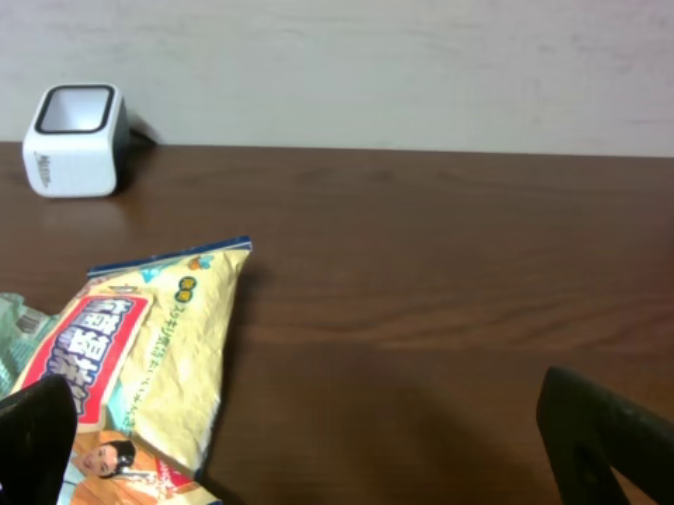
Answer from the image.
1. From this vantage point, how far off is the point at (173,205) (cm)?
The depth is 45.2 cm.
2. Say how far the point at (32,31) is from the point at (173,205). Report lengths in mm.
Roughly 271 mm in a straight line.
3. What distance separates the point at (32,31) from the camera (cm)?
Looks like 48.3 cm.
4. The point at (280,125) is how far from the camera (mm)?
569 mm from the camera.
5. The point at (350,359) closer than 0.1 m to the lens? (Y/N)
N
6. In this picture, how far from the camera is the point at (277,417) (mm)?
263 mm, roughly.
